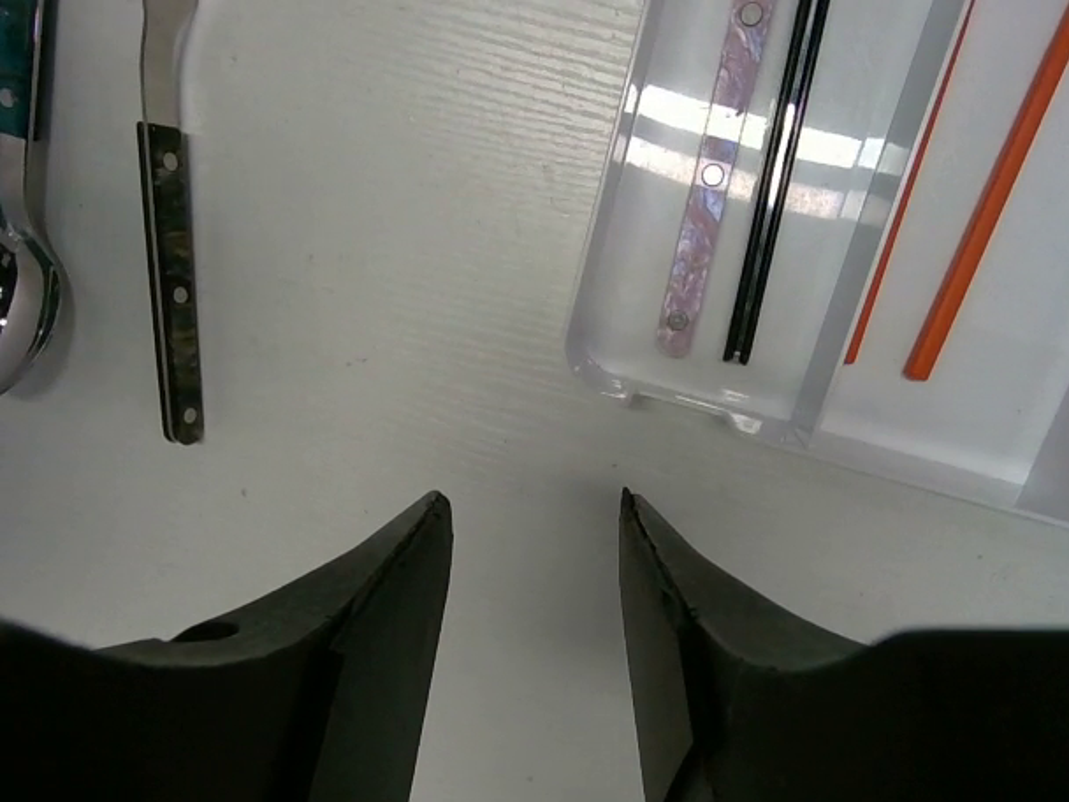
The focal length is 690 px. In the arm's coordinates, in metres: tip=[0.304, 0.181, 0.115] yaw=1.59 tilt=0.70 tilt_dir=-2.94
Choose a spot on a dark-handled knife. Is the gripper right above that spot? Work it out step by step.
Dark-handled knife: at (171, 282)
Going straight down, the gripper lands at: (589, 422)
Error right in the picture ≈ -0.152 m
Error up in the picture ≈ 0.049 m
Picture right, in the arm's axes = (cos(yaw), sin(yaw)) = (cos(1.59), sin(1.59)) = (-0.019, 1.000)
Picture up, in the arm's axes = (-sin(yaw), cos(yaw)) = (-1.000, -0.019)
Move = error right × picture right + error up × picture up = -0.152 × (-0.019, 1.000) + 0.049 × (-1.000, -0.019) = (-0.046, -0.153) m
New position = tip + move = (0.304, 0.181) + (-0.046, -0.153) = (0.258, 0.028) m
Distance to move = √((-0.046)² + (-0.153)²) = 0.160 m
Lined up (within 0.02 m)? 0.160 ≥ 0.02, so no
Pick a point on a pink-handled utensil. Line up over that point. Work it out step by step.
Pink-handled utensil: at (709, 194)
Going straight down, the gripper lands at: (589, 422)
Error right in the picture ≈ 0.038 m
Error up in the picture ≈ 0.076 m
Picture right, in the arm's axes = (cos(yaw), sin(yaw)) = (cos(1.59), sin(1.59)) = (-0.019, 1.000)
Picture up, in the arm's axes = (-sin(yaw), cos(yaw)) = (-1.000, -0.019)
Move = error right × picture right + error up × picture up = 0.038 × (-0.019, 1.000) + 0.076 × (-1.000, -0.019) = (-0.077, 0.037) m
New position = tip + move = (0.304, 0.181) + (-0.077, 0.037) = (0.227, 0.218) m
Distance to move = √((-0.077)² + 0.037²) = 0.085 m
Already lined up (within 0.02 m)? 0.085 ≥ 0.02, so no
